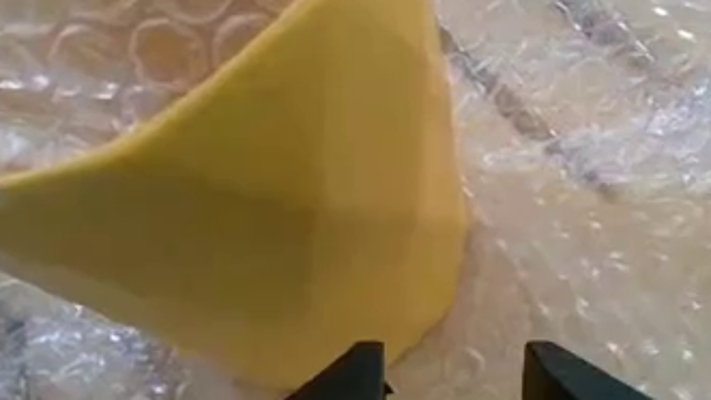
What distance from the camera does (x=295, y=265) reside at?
106 mm

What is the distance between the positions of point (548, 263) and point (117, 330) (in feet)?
0.372

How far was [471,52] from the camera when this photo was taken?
0.200 metres

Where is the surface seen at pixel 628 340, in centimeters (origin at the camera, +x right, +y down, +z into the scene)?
(5.8, 3.0, 14.3)

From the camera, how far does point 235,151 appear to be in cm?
8.7

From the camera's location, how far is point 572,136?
0.175 metres

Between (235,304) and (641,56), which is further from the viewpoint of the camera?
(641,56)

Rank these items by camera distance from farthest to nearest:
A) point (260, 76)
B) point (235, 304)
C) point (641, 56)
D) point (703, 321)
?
point (641, 56), point (703, 321), point (235, 304), point (260, 76)

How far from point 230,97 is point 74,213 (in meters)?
0.025

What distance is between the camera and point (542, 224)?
16.4cm

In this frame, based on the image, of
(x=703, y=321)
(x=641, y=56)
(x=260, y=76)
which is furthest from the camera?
(x=641, y=56)

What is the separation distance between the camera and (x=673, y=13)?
18.6 centimetres

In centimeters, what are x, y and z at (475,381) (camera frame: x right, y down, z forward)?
(2.6, 4.0, 14.8)

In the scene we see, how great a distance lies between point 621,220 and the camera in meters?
0.158

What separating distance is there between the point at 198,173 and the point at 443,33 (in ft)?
0.450

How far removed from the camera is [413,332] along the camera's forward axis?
5.90 inches

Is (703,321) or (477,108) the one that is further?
(477,108)

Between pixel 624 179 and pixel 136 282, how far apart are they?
0.381ft

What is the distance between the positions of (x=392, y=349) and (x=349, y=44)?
0.259 ft

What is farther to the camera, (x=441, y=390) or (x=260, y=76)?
(x=441, y=390)

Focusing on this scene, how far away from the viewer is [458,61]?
0.656ft

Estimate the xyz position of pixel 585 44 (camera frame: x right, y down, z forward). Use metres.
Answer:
(0.063, -0.042, 0.189)

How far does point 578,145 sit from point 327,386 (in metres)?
0.111
